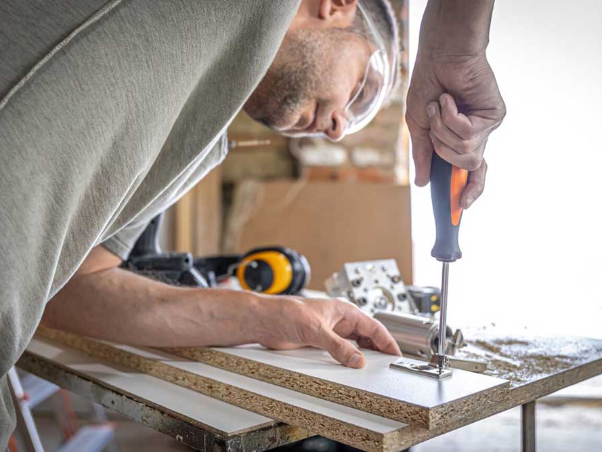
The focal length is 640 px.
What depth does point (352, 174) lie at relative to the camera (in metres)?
3.57

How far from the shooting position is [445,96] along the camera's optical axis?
2.69 feet

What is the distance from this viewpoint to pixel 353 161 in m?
3.57

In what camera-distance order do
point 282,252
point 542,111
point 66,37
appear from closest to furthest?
point 66,37 < point 282,252 < point 542,111

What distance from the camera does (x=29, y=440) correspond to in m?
1.47

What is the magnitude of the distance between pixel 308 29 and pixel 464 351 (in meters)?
0.64

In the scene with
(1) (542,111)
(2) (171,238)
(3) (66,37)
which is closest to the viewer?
(3) (66,37)

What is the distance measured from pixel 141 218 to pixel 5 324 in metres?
0.52

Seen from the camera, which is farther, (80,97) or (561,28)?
(561,28)

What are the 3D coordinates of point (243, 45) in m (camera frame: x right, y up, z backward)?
(-0.07, 0.21, -0.74)

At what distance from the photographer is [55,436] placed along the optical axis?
9.09 ft

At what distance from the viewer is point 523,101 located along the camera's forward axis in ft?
5.30

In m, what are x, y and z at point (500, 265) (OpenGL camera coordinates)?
(0.57, -0.11, -1.80)

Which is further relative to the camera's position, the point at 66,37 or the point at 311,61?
the point at 311,61

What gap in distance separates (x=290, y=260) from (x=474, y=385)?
2.54 ft

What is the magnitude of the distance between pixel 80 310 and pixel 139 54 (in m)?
0.59

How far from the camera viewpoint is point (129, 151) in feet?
2.30

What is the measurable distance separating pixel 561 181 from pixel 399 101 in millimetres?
1317

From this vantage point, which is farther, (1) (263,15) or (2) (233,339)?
(2) (233,339)

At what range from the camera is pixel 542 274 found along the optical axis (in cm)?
231

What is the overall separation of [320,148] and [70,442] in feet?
6.96

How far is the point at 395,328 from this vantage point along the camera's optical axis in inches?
40.6

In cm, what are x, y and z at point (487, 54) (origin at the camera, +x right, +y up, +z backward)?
(24, 22, -82)
